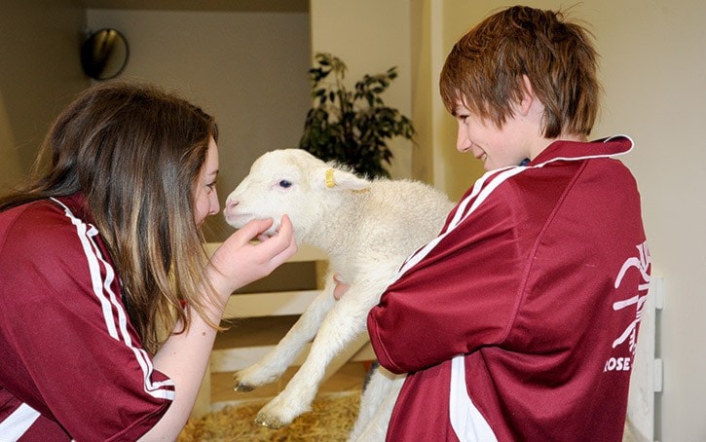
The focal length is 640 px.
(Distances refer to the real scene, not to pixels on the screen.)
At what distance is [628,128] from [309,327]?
1159 millimetres

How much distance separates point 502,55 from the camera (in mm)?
1134

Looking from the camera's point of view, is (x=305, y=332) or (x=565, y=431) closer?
(x=565, y=431)

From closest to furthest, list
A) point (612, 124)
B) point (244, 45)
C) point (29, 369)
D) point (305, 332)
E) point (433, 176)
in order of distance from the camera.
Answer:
point (29, 369) < point (305, 332) < point (612, 124) < point (433, 176) < point (244, 45)

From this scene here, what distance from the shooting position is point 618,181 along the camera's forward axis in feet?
3.42

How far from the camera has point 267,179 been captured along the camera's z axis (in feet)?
5.18

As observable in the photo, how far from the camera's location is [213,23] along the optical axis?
6355 mm

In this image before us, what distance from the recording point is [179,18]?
6.30 m

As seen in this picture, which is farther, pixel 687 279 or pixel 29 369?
pixel 687 279

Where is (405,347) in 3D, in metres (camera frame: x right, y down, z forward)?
(0.08, 0.20, 1.04)

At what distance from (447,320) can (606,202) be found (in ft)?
1.02

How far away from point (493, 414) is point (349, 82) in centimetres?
374

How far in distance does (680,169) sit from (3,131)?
3.75m

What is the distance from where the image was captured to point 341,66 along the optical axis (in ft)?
14.4

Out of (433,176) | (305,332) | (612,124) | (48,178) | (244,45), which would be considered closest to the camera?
(48,178)

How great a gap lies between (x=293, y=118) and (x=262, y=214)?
16.7 feet

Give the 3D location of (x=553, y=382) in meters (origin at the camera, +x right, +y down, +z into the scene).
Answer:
(0.31, 0.25, 1.00)

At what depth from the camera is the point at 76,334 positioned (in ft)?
2.93

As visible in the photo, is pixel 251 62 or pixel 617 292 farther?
pixel 251 62

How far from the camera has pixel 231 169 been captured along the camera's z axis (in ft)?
21.1

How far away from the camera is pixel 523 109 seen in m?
1.14

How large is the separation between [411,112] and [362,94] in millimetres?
616

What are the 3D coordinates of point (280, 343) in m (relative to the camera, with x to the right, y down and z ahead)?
(-0.18, 0.31, 1.61)
